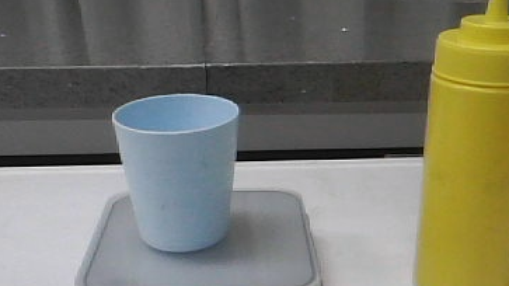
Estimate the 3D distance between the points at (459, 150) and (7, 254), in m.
0.328
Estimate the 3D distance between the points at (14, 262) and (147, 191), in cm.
15.5
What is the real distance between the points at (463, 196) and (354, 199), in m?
0.197
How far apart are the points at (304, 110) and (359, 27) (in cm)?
64.1
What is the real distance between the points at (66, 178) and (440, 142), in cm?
38.0
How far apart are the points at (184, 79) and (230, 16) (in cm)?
63.8
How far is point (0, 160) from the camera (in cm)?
67.3
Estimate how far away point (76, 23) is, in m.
1.252
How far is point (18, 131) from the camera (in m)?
0.664
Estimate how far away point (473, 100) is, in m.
0.374
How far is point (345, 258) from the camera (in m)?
0.492
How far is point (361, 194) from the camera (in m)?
0.598
